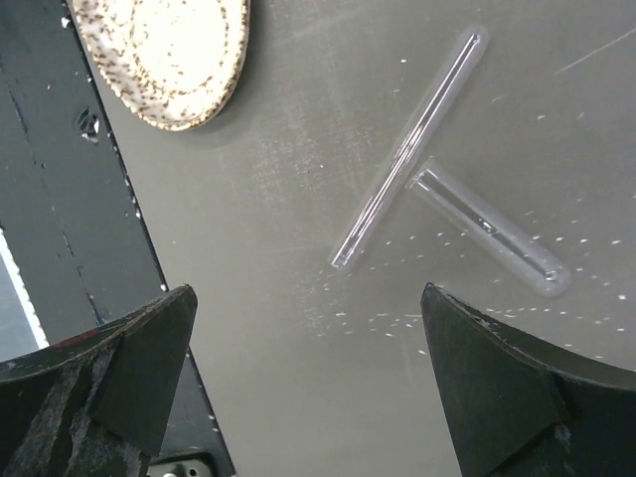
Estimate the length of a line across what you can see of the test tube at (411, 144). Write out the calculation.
Actual span: about 15.4 cm
Edges: (337, 269), (481, 27)
Apparent span = sqrt((481 - 337)^2 + (269 - 27)^2) = 282 px
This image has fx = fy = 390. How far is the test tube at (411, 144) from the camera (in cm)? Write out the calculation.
Distance from the camera = focal length * actual span / apparent span = 390 * 15.4 / 282 = 21.3 cm
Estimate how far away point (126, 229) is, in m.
0.27
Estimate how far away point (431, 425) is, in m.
0.25
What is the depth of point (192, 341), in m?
0.28
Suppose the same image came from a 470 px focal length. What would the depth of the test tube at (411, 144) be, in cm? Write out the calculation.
Distance from the camera = focal length * actual span / apparent span = 470 * 15.4 / 282 = 25.7 cm
